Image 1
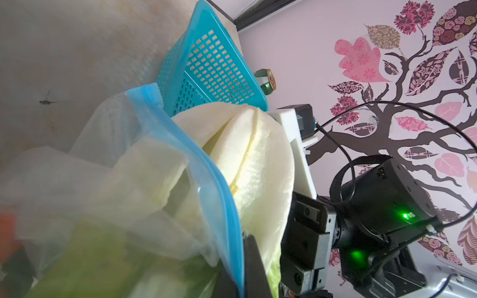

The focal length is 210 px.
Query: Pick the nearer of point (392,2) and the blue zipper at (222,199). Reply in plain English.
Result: The blue zipper at (222,199), it seems.
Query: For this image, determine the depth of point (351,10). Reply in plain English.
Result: About 0.59 m.
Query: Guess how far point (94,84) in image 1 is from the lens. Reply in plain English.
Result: About 0.24 m.
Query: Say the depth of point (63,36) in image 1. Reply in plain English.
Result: Depth: 0.22 m.
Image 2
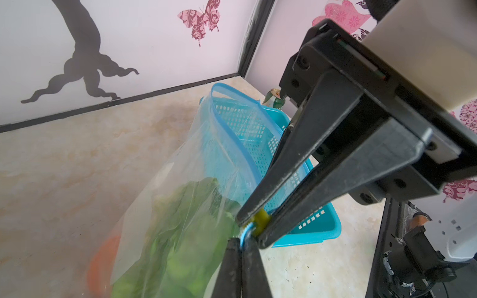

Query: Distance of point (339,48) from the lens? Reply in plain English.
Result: Maybe 0.10 m.
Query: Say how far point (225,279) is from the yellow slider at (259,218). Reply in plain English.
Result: My estimate is 0.03 m.
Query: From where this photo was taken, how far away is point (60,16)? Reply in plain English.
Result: I'd estimate 0.38 m.
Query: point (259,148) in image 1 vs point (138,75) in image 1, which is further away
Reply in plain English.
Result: Farther: point (138,75) in image 1
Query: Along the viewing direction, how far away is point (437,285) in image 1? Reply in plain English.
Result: Point (437,285) in image 1 sits about 0.24 m away.
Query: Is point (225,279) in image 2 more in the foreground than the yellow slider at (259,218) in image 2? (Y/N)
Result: Y
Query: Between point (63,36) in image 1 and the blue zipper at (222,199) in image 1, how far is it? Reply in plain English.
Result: They're about 0.27 m apart.
